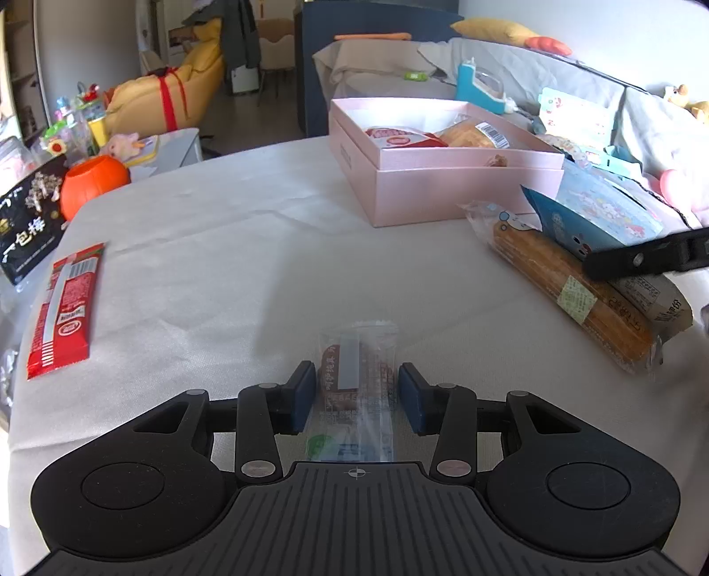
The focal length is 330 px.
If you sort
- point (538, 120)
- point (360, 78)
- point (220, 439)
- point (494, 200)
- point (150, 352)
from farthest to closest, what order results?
point (360, 78) → point (538, 120) → point (494, 200) → point (150, 352) → point (220, 439)

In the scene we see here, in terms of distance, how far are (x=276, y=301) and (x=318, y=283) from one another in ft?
0.099

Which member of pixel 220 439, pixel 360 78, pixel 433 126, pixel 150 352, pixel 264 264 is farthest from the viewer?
pixel 360 78

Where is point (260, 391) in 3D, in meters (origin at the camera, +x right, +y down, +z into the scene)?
(-0.029, 0.030, 0.096)

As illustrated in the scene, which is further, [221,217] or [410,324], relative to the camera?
[221,217]

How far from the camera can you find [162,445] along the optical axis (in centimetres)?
6.1

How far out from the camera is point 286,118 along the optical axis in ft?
7.558

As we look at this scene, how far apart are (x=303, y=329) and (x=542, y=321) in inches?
5.96

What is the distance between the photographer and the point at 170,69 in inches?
49.01

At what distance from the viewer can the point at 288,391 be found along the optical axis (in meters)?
0.101

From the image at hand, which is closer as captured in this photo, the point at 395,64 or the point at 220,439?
the point at 220,439

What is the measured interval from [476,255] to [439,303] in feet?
0.207

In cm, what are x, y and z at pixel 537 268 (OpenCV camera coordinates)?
(12.8, -1.7, 20.8)

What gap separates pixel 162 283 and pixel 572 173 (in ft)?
2.462

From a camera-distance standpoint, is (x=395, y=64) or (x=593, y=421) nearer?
(x=593, y=421)

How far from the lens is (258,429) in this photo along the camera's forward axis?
0.075 metres

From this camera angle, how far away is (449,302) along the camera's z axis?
8.07 inches

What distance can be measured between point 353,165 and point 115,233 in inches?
9.68

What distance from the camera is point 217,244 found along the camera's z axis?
0.806 feet

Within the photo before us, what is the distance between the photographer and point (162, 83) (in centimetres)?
118.8

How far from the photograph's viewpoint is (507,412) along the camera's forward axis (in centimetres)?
8.5

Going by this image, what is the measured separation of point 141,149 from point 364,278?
95.0 cm

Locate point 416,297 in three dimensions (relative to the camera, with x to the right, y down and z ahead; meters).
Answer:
(0.038, 0.003, 0.208)
